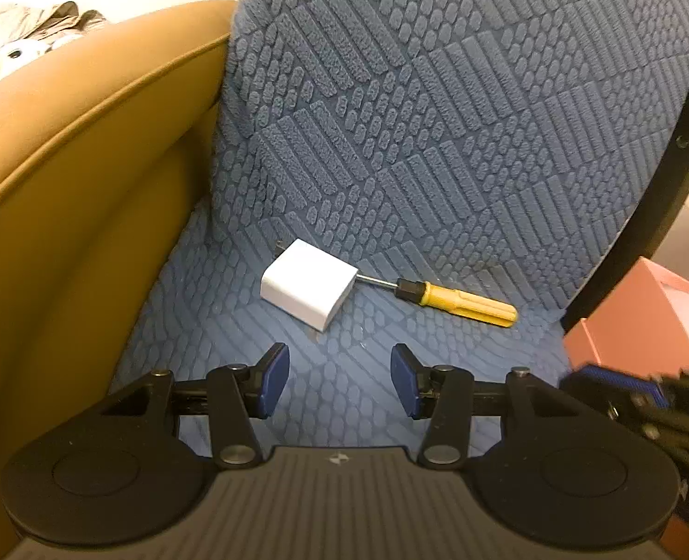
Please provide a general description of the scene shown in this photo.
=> A small white block-shaped device and a screwdriver lie on a textured blue fabric surface. A curved, mustard-coloured padded surface is on the left, and part of a pinkish-orange box is visible on the right. The dark jaws of a gripper extend into view from the bottom.
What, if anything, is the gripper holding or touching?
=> The gripper does not appear to be holding or touching any object.
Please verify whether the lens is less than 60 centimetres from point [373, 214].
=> yes
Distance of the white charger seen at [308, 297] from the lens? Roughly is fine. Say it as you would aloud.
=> twenty-four centimetres
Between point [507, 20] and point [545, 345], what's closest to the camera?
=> point [507, 20]
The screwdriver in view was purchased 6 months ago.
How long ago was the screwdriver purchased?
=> The screwdriver was purchased 6 months ago.
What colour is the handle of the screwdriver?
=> The handle of the screwdriver is mainly yellow.
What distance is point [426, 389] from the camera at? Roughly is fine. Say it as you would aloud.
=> ten centimetres
